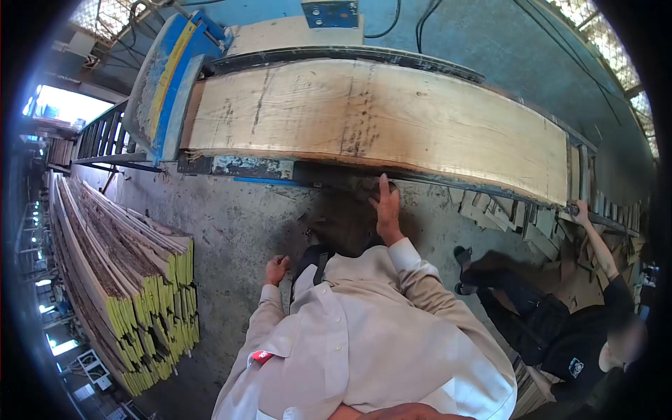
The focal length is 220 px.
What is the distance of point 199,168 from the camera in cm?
63.5

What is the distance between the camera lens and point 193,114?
0.597m

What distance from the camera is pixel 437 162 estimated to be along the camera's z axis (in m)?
0.520

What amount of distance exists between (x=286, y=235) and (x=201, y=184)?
3.052 ft

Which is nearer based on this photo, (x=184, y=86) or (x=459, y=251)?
(x=184, y=86)

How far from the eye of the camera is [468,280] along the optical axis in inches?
52.33

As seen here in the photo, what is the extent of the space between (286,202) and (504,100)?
4.614 ft

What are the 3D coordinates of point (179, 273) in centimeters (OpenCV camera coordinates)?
(-129.8, 50.8, 135.5)

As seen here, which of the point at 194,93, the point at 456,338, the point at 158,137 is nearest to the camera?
the point at 456,338

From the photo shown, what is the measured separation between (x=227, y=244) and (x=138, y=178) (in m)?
1.660

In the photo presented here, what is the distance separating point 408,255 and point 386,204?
131mm

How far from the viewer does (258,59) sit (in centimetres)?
55.2

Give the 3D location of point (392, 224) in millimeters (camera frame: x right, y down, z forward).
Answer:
(127, 29, 491)

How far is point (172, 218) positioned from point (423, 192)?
2.235 meters

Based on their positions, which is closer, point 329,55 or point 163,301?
point 329,55

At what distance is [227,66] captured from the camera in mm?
575

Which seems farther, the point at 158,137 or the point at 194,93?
the point at 194,93

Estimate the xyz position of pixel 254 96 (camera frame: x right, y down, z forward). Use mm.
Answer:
(-263, -365, 569)

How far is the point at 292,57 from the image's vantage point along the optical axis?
0.539 metres

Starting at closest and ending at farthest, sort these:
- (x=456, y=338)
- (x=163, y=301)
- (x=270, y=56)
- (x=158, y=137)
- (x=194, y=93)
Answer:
(x=456, y=338) < (x=158, y=137) < (x=270, y=56) < (x=194, y=93) < (x=163, y=301)

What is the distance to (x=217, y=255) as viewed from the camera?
1.617 m

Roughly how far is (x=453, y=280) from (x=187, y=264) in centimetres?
214.2

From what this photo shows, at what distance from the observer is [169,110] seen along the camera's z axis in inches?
18.26
